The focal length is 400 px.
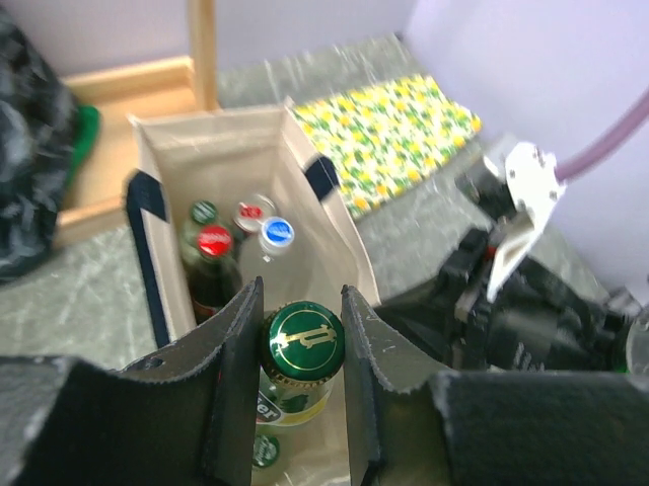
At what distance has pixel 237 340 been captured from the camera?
0.301ft

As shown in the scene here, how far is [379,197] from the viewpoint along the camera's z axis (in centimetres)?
66.0

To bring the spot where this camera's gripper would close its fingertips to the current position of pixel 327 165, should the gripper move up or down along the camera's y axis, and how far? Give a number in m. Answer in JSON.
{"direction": "up", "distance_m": 0.090}

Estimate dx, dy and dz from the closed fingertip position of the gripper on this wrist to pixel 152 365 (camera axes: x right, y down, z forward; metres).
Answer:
(-0.026, 0.005, -0.076)

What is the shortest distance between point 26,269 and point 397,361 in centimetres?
55.2

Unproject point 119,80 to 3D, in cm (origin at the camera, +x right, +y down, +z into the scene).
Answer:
(-31.8, -25.7, 61.2)

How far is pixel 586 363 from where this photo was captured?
0.20 metres

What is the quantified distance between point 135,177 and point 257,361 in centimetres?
25.7

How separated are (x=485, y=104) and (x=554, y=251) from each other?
1.081 feet

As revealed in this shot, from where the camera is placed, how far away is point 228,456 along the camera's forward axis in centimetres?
7.8

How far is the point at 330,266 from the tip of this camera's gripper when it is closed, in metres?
0.25

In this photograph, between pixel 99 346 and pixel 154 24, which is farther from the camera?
pixel 154 24

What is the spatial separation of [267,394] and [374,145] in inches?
25.31

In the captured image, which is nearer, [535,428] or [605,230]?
[535,428]

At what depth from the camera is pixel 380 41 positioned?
0.88 meters

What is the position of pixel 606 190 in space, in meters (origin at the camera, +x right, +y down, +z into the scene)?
(0.493, -0.095, 0.681)

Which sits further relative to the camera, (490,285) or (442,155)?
(442,155)

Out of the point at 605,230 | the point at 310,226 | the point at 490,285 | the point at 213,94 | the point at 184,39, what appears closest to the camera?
the point at 490,285

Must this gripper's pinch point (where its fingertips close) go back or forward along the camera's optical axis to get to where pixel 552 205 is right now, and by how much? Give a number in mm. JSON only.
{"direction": "forward", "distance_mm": 37}

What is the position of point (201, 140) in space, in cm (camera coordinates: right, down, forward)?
(-11.3, -9.8, 36.7)

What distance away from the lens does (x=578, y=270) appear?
2.369 feet

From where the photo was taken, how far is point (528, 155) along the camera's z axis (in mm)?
199

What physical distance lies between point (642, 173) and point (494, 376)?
783mm

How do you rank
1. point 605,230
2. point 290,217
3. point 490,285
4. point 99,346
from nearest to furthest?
1. point 490,285
2. point 290,217
3. point 99,346
4. point 605,230

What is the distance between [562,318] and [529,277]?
2.8cm

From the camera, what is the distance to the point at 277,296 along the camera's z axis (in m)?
0.45

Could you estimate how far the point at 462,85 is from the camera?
0.84 metres
